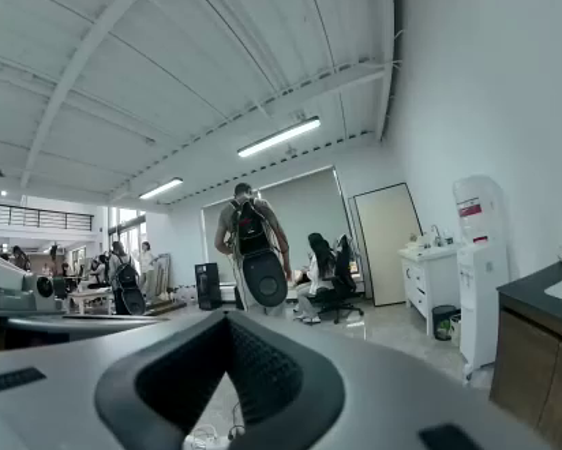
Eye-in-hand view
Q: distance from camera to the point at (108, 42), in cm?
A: About 89.3 cm
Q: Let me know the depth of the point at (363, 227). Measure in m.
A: About 3.654 m
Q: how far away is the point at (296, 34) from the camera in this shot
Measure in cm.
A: About 153.4 cm
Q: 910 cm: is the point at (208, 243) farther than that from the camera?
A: No
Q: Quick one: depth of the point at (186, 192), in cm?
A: About 493.9 cm
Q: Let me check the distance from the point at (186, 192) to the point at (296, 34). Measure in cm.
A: About 447.7 cm
